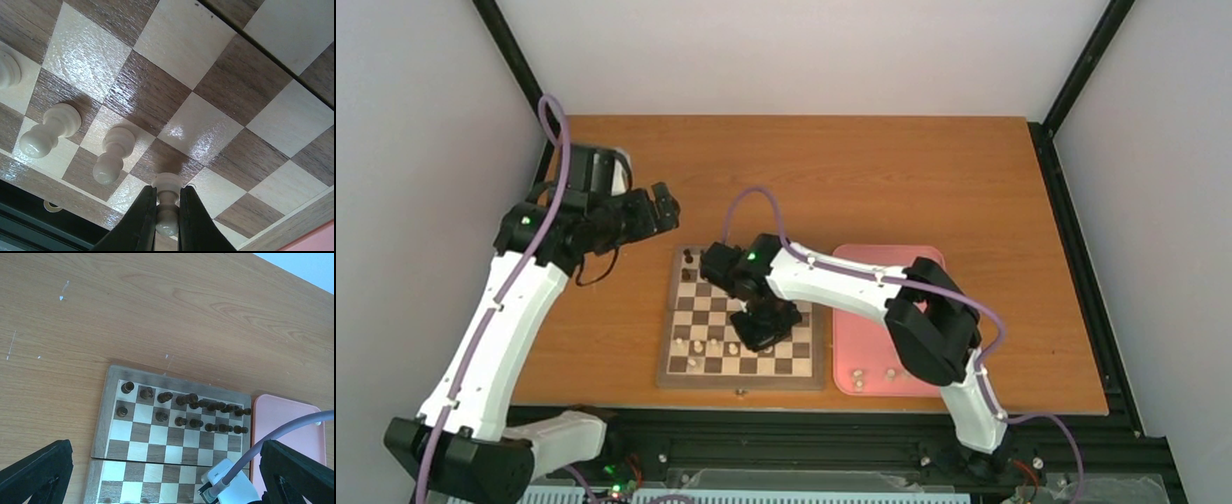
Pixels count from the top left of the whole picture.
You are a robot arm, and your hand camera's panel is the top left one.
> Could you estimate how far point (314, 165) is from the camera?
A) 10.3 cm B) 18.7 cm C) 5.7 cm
A
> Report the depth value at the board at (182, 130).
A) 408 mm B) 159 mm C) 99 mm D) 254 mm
C
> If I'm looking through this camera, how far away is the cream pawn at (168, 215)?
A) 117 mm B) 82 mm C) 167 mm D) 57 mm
B
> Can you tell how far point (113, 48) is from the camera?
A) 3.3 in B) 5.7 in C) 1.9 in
A
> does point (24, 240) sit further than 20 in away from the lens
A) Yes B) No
B
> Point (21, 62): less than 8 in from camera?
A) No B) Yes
B
